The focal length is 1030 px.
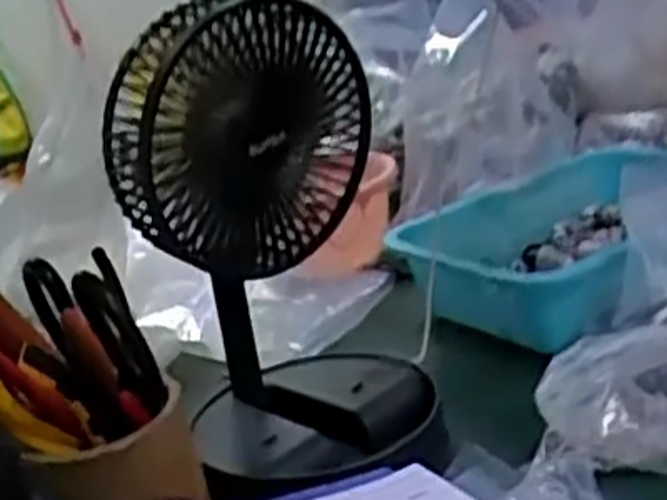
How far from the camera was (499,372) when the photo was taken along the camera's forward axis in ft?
2.305

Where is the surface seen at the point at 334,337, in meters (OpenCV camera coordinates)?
(0.000, 0.067, 0.783)

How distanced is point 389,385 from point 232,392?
4.19 inches

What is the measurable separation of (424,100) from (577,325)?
10.61 inches

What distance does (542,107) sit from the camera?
0.832 meters

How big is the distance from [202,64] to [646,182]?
1.030ft

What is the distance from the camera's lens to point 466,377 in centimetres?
68.1

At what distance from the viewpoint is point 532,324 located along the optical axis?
70.9 centimetres

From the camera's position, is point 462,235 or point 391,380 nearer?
point 391,380

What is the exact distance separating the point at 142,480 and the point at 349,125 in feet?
0.776

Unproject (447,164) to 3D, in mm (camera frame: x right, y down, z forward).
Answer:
(94, -71, 858)

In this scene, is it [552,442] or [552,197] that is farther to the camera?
[552,197]

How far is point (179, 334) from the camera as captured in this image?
2.660 feet

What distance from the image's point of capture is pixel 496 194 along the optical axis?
79.8cm

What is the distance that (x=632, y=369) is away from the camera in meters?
0.583

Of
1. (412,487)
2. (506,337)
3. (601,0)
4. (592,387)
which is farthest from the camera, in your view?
(601,0)

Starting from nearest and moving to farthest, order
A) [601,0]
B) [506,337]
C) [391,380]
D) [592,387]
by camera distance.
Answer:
[592,387], [391,380], [506,337], [601,0]

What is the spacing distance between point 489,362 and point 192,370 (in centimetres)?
23.9

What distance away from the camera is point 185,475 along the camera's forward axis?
60.2 cm

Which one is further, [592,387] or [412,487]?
[592,387]

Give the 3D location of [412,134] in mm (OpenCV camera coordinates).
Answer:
(69, -101, 901)

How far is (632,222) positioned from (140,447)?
13.33 inches

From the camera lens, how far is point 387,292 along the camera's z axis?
81.3 centimetres
